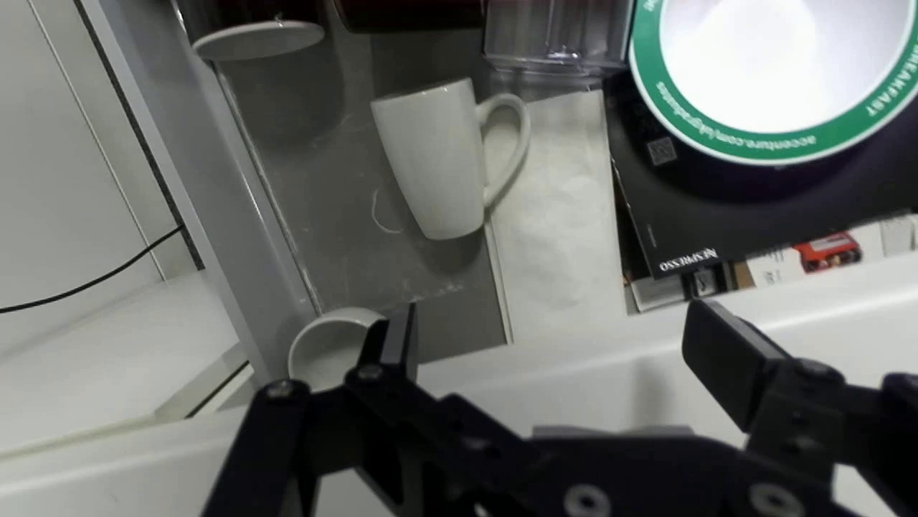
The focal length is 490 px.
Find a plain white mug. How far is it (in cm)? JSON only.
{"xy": [432, 119], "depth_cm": 31.3}
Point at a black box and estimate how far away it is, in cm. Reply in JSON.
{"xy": [718, 209], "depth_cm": 33.8}
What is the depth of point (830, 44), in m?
0.289
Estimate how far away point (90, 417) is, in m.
0.362
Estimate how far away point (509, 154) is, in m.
0.356
